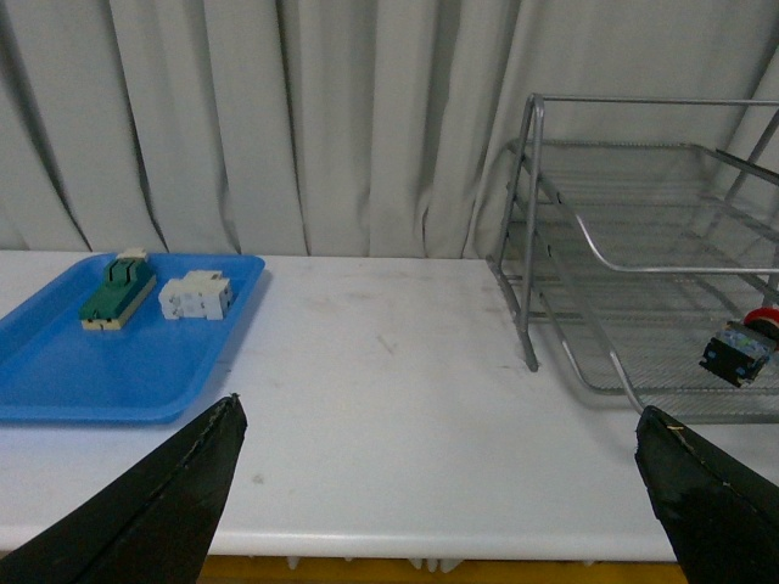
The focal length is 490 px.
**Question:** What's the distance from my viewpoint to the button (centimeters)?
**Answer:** Approximately 34.9 cm.

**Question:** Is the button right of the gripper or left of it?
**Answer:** Right for the button.

